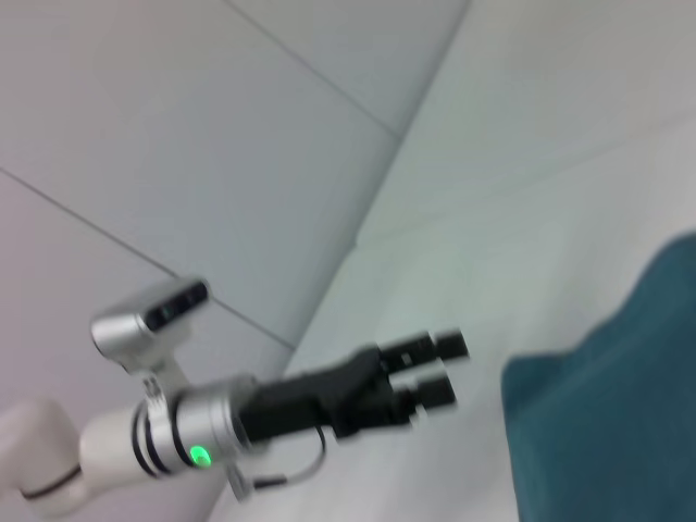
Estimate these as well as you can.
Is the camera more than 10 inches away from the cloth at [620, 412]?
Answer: yep
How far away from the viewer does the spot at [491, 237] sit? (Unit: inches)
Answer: Looks like 24.9 inches.
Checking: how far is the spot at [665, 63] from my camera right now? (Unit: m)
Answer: 0.538 metres from the camera.
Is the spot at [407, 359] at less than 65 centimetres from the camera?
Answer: yep
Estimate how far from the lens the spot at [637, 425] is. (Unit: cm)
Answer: Its depth is about 36.5 centimetres.
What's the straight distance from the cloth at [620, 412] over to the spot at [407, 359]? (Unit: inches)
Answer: The distance is about 5.6 inches.
